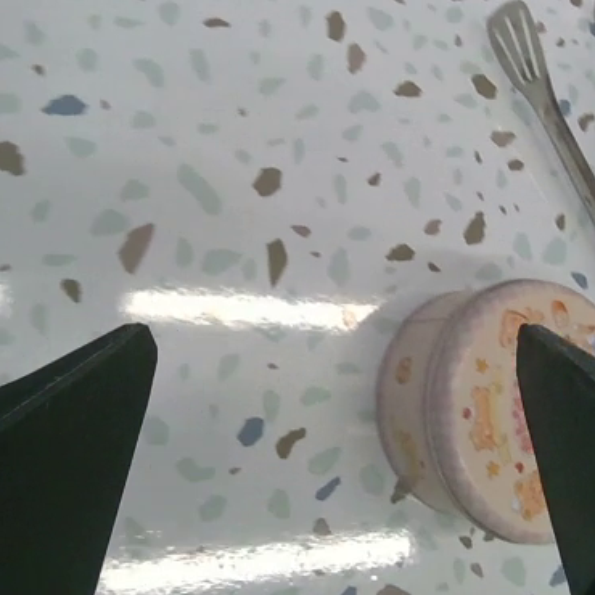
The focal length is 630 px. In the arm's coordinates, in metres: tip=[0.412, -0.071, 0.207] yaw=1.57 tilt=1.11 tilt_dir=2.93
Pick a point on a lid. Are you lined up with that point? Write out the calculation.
Lid: pixel (480, 438)
Going straight down, the gripper lands at: (193, 358)
Error right in the image ≈ 0.124 m
Error up in the image ≈ -0.038 m
Image right, in the arm's axes = (cos(yaw), sin(yaw)) = (cos(1.57), sin(1.57)) = (0.001, 1.000)
Image up, in the arm's axes = (-sin(yaw), cos(yaw)) = (-1.000, 0.001)
Move = error right × image right + error up × image up = 0.124 × (0.001, 1.000) + (-0.038) × (-1.000, 0.001) = (0.038, 0.124) m
New position = tip + move = (0.412, -0.071) + (0.038, 0.124) = (0.450, 0.053) m
Distance to move = √(0.038² + 0.124²) = 0.130 m
Lined up (within 0.02 m)? 0.130 ≥ 0.02, so no
